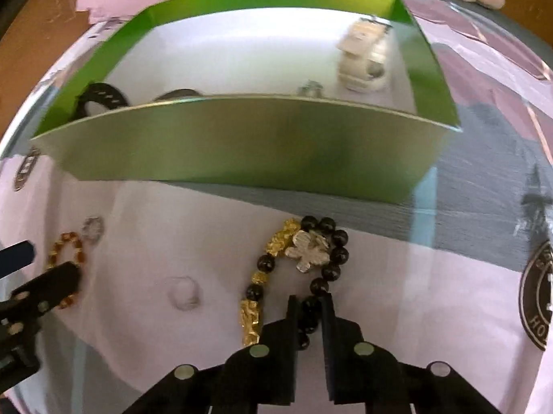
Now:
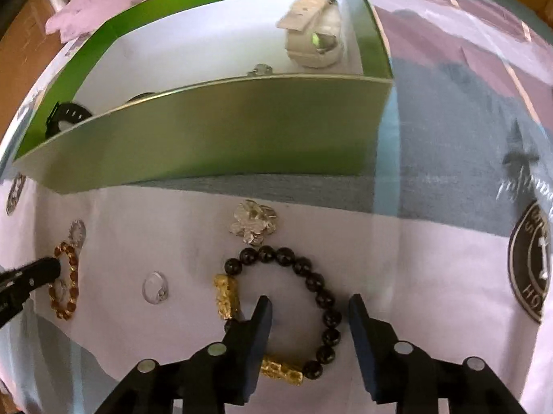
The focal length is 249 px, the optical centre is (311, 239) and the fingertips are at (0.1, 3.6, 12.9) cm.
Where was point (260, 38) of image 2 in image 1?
[308, 53]
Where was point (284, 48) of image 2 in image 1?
[335, 69]
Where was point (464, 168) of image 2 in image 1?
[488, 206]
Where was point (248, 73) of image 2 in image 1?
[301, 91]
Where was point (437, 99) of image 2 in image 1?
[468, 138]
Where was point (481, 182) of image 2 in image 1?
[500, 220]
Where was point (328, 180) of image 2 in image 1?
[368, 206]
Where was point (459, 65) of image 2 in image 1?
[489, 106]
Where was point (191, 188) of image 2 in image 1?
[228, 195]
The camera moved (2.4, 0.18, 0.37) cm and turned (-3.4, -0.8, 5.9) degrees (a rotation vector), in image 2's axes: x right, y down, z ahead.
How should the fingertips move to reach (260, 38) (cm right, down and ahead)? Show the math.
Same point in image 1: (308, 53)
Lens distortion: too large to triangulate
Depth ≈ 16.7 cm
Right of the camera ≈ -4.6 cm
Down from the camera ≈ -18.2 cm
Offset = (right, down, depth) - fingertips = (-4.6, -18.2, 16.7) - (0.1, 3.6, 12.9) = (-4.7, -21.8, 3.8) cm
Between the fingers? no
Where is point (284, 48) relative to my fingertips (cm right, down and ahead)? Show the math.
Same point in image 1: (335, 69)
Lens distortion: too large to triangulate
Depth ≈ 16.2 cm
Right of the camera ≈ -2.2 cm
Down from the camera ≈ -16.0 cm
Offset = (right, down, depth) - fingertips = (-2.2, -16.0, 16.2) - (0.1, 3.6, 12.9) = (-2.3, -19.6, 3.3) cm
Between the fingers? no
